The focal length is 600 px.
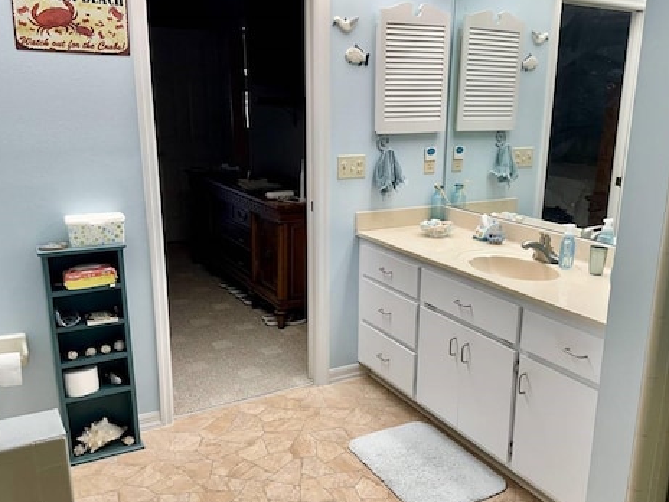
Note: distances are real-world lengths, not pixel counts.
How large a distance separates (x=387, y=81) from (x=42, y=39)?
157 centimetres

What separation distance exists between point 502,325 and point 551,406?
0.35 metres

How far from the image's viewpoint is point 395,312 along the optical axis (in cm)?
300

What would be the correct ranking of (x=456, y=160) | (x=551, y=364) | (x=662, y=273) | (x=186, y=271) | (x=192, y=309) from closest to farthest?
(x=662, y=273) → (x=551, y=364) → (x=456, y=160) → (x=192, y=309) → (x=186, y=271)

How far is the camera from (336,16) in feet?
9.64

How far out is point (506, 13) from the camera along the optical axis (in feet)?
9.78

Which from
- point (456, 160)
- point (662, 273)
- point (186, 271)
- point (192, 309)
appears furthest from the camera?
point (186, 271)

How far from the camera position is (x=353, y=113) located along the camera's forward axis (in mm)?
3096

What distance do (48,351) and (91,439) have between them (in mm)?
436

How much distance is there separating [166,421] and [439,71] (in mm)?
2287

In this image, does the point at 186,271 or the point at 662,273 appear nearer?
the point at 662,273

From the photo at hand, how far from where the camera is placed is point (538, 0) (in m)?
2.80

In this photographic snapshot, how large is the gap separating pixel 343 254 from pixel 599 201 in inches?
51.2

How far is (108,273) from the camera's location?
2.60 meters

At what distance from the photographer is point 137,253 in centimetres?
275

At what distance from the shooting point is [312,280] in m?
3.25

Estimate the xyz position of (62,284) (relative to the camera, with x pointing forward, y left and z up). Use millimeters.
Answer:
(2615, 1155, -146)

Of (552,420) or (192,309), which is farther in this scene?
(192,309)

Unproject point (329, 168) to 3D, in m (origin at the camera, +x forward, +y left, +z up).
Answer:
(3.09, 0.02, 0.42)

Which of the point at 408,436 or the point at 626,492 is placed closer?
the point at 626,492

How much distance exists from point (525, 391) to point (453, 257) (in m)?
0.70

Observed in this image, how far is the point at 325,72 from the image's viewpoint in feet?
9.67

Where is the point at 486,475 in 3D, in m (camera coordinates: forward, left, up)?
(2.51, -0.65, -0.95)
